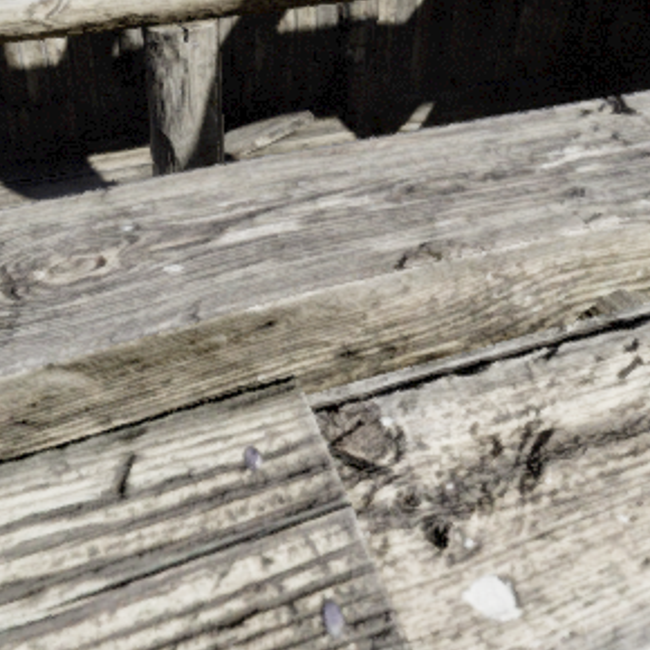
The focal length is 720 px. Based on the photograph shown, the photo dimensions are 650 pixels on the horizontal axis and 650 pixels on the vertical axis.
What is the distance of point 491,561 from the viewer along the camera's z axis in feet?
2.67

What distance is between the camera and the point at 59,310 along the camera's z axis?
0.91 metres

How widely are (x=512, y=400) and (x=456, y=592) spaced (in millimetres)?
282

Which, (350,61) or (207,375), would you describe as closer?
(207,375)

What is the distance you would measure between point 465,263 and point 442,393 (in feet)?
0.60

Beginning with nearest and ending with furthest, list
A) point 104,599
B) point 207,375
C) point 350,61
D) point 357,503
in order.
point 104,599 → point 357,503 → point 207,375 → point 350,61

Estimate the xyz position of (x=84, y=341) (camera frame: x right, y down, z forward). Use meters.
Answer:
(-0.29, 0.02, 0.87)

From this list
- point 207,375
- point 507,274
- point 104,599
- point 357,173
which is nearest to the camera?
point 104,599

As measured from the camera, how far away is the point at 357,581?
2.57 ft

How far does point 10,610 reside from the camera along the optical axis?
737 mm

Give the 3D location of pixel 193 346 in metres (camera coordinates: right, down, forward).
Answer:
(-0.17, 0.02, 0.92)

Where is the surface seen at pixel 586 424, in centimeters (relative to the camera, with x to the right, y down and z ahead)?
(32, 12, 95)

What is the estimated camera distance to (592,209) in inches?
43.7

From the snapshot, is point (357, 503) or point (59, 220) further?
point (59, 220)

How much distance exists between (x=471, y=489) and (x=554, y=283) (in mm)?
383

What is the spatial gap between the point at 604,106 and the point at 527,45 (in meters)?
8.19

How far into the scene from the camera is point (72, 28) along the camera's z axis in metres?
4.22

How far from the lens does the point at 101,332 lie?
0.88 m

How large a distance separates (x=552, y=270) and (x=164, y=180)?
63 centimetres

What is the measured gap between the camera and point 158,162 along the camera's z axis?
5194 millimetres

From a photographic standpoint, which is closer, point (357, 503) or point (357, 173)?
point (357, 503)

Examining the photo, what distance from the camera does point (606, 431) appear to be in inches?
37.3

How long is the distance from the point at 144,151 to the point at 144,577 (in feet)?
24.2
